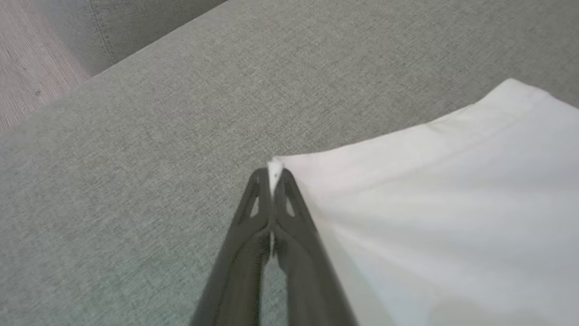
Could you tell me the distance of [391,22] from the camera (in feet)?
0.542

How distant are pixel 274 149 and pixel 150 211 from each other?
0.059m

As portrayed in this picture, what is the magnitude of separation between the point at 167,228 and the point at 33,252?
0.189 feet

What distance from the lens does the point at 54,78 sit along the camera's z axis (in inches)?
22.25

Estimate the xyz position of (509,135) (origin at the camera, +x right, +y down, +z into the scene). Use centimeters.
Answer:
(9.6, -1.2, 13.5)

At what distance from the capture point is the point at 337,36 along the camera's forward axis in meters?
0.162

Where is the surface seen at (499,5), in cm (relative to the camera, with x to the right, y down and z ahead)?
(11.8, -8.9, 17.0)

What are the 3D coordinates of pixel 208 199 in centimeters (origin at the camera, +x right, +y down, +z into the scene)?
(-3.4, 1.5, 12.6)

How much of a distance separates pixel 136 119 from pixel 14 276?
83 millimetres

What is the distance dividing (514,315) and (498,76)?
10.7cm

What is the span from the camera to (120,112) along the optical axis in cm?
14.6

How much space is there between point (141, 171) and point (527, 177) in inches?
6.47

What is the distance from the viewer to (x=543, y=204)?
0.124 m

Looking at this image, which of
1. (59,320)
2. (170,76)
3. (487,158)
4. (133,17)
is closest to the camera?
(59,320)

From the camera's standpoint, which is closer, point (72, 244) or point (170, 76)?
point (72, 244)

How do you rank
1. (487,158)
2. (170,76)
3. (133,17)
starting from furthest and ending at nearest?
(133,17) → (170,76) → (487,158)

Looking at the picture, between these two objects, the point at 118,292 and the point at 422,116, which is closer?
the point at 118,292

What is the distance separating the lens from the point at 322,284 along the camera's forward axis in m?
0.064

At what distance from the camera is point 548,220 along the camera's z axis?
12.1cm

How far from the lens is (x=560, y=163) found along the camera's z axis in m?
0.130

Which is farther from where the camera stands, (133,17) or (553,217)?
(133,17)

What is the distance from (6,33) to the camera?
59.2 cm

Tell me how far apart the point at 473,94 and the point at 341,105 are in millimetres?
64
